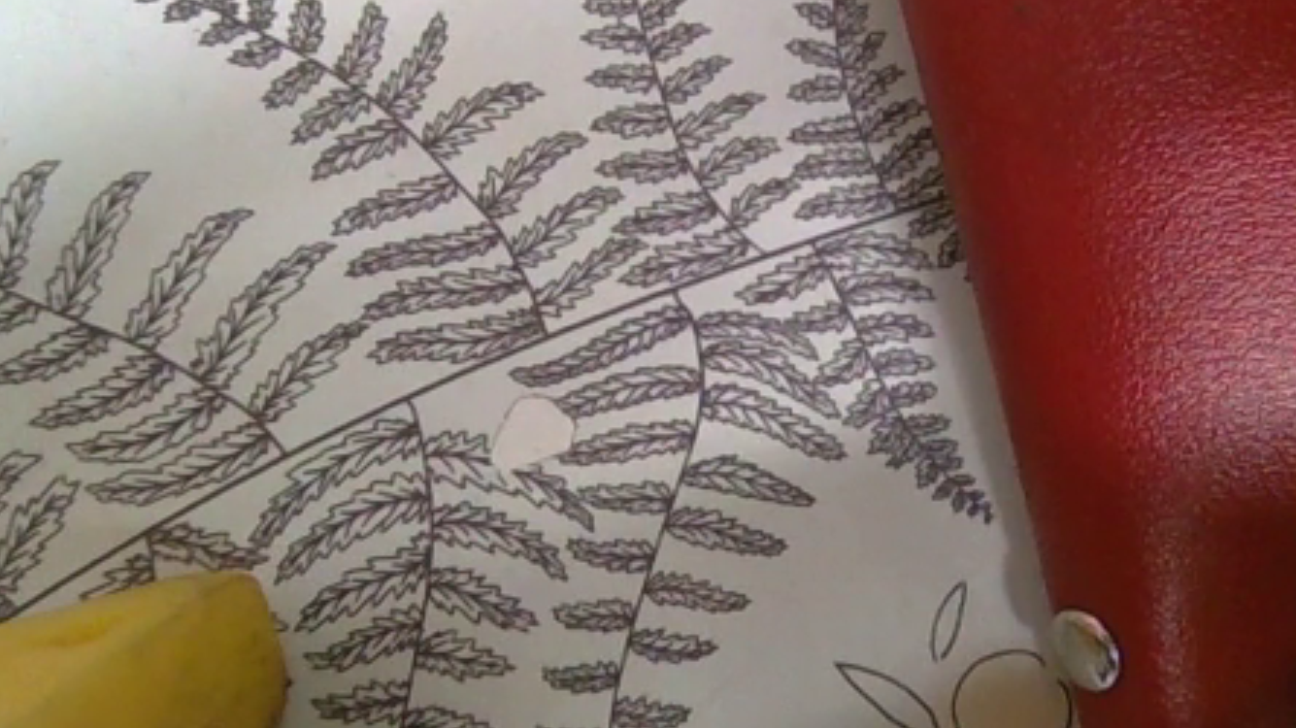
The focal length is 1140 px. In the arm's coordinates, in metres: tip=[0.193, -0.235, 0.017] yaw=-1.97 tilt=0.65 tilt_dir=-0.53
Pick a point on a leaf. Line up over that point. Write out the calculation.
Leaf: pixel (883, 694)
Spot straight below the gripper: (828, 604)
Error right in the picture ≈ 0.004 m
Error up in the picture ≈ -0.008 m
Picture right, in the arm's axes = (cos(yaw), sin(yaw)) = (cos(-1.97), sin(-1.97)) = (-0.389, -0.921)
Picture up, in the arm's axes = (-sin(yaw), cos(yaw)) = (0.921, -0.389)
Move = error right × picture right + error up × picture up = 0.004 × (-0.389, -0.921) + (-0.008) × (0.921, -0.389) = (-0.009, -0.001) m
New position = tip + move = (0.193, -0.235) + (-0.009, -0.001) = (0.184, -0.236) m
Distance to move = √((-0.009)² + (-0.001)²) = 0.009 m
Lined up to begin with (within 0.02 m)? 0.009 < 0.02, so yes
